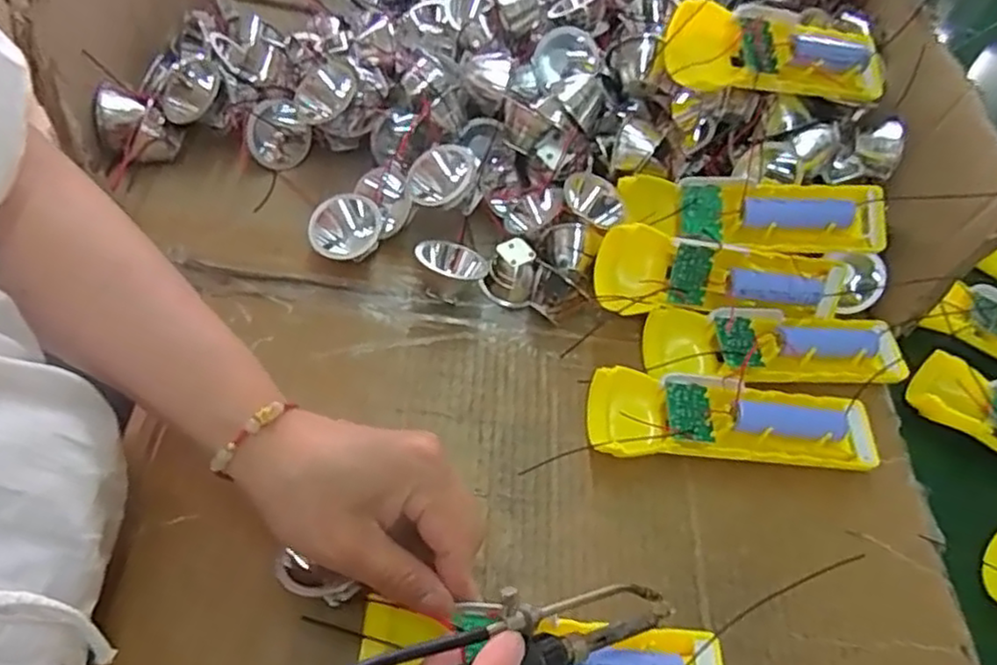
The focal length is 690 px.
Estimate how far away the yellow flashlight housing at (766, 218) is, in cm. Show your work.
Edge pixels: (623, 208), (886, 222)
True size ~ 16.5 cm
Size in the image = sqrt((886 - 623)**2 + (222 - 208)**2) = 263 px
Depth = focal length * true size / size in the image = 690 * 16.5 / 263 = 43.3 cm
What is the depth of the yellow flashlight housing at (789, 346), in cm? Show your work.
Edge pixels: (640, 344), (906, 363)
True size ~ 16.8 cm
Size in the image = sqrt((906 - 640)**2 + (363 - 344)**2) = 267 px
Depth = focal length * true size / size in the image = 690 * 16.8 / 267 = 43.4 cm
